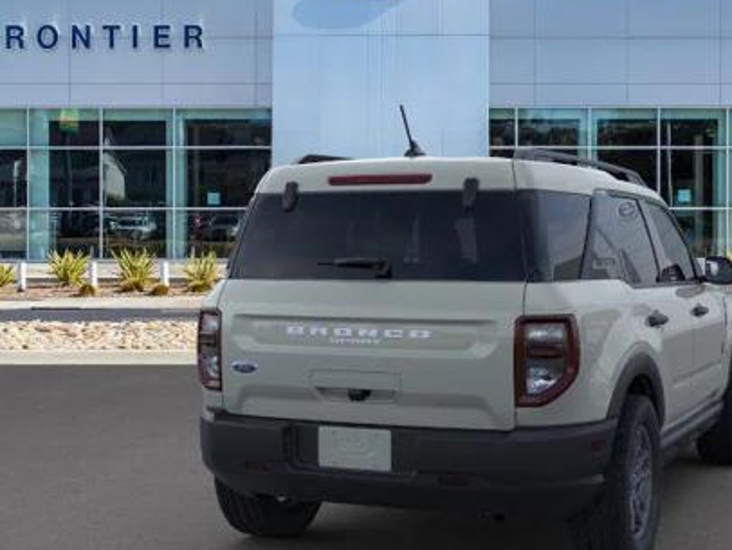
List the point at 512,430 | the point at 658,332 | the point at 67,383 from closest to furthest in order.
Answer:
1. the point at 512,430
2. the point at 658,332
3. the point at 67,383

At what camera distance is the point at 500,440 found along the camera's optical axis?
447 cm

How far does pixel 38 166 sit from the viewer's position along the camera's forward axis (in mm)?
30195

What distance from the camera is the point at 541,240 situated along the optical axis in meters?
4.59

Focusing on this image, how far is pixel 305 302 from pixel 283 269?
0.25 m

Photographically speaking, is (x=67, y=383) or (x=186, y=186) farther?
(x=186, y=186)

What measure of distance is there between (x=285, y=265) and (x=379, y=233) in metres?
0.47

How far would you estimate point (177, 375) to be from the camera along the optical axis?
466 inches

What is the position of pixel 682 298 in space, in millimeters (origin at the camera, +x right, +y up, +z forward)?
(1743, -131, 5932)

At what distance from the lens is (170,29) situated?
29115 mm

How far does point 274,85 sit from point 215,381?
23609 millimetres

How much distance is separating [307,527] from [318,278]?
164 cm

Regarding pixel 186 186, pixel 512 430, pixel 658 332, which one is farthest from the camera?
pixel 186 186

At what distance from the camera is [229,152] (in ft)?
97.3

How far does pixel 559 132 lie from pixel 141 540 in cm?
2446

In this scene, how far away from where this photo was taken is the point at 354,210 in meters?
4.94

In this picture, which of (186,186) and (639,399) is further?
(186,186)

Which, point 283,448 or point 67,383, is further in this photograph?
point 67,383

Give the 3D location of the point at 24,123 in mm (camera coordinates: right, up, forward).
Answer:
(-9170, 4088, 30126)

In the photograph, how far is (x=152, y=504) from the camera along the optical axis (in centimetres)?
645

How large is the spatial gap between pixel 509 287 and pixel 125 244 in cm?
2652

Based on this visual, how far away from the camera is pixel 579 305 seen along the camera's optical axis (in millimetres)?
4515

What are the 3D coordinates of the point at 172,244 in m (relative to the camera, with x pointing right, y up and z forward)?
(-5.22, 0.84, 30.07)
